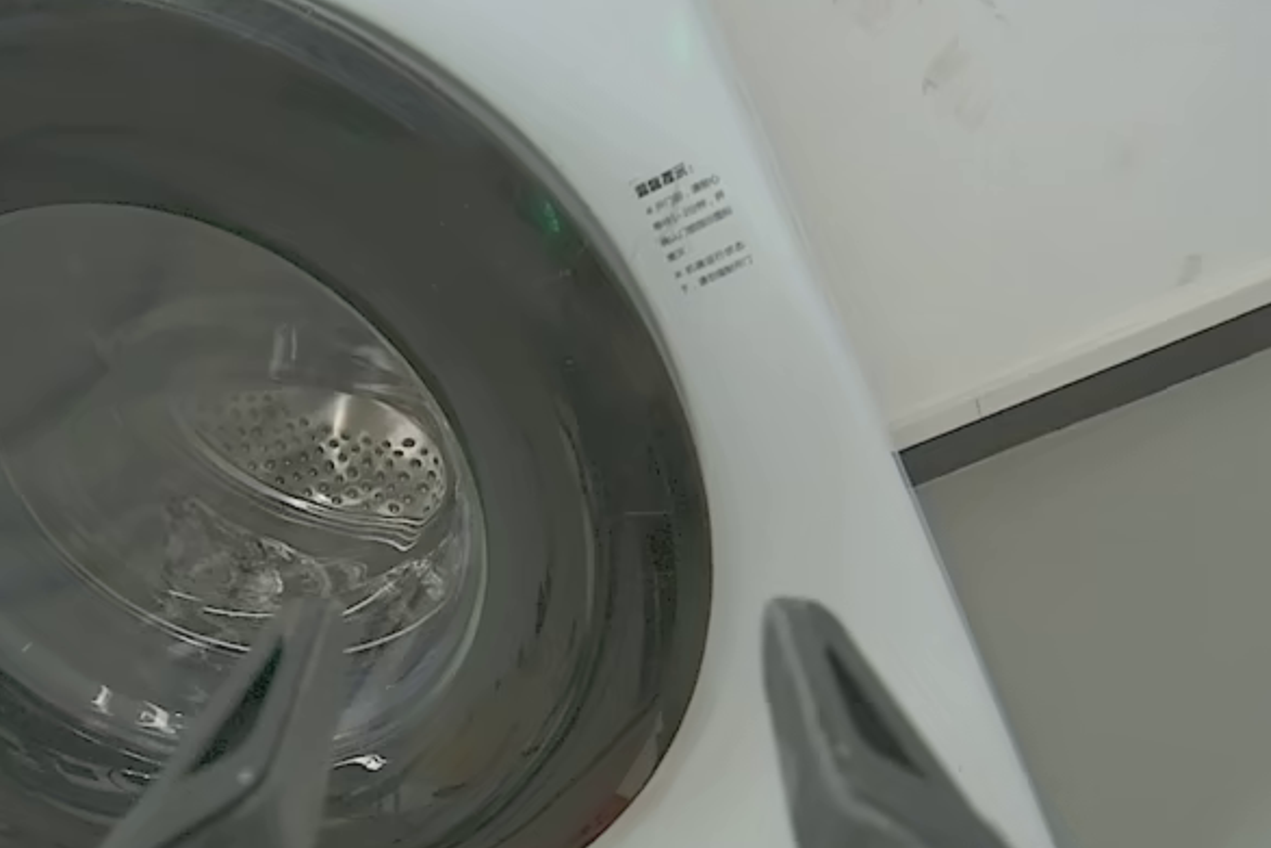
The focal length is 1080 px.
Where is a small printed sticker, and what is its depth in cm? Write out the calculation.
Pixel: (682, 194)
Edges: (670, 168), (719, 281)
Size in pixels = √((719 − 670)² + (281 − 168)²) = 123 px
Real size ≈ 4.6 cm
Depth = focal length × real size / size in pixels = 1080 × 4.6 / 123 = 40.4 cm
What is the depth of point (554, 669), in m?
0.494
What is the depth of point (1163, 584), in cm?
83.9
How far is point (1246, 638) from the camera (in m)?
0.759
